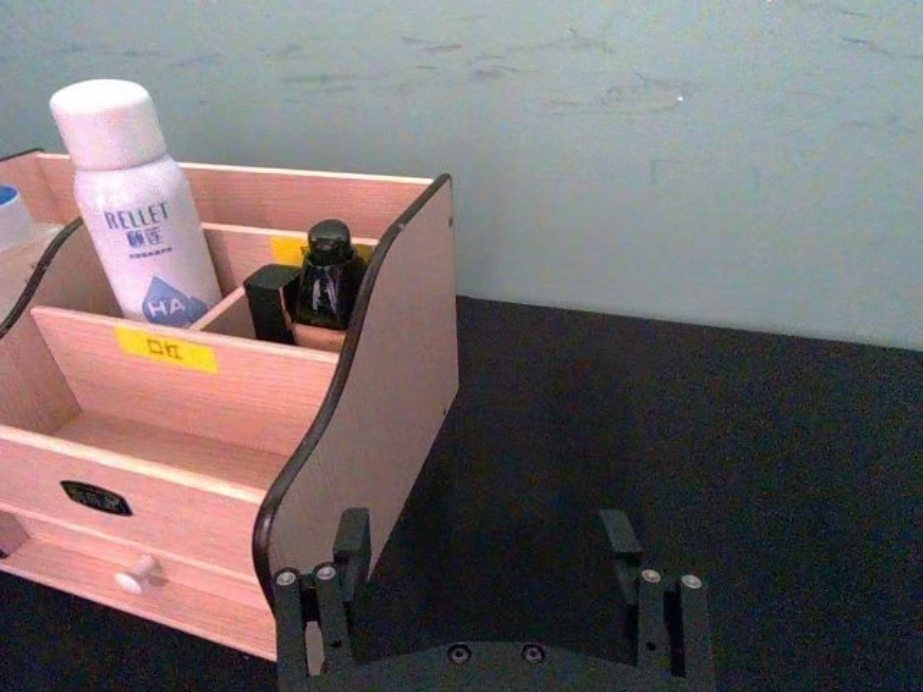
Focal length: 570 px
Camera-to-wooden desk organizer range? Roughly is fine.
187 mm
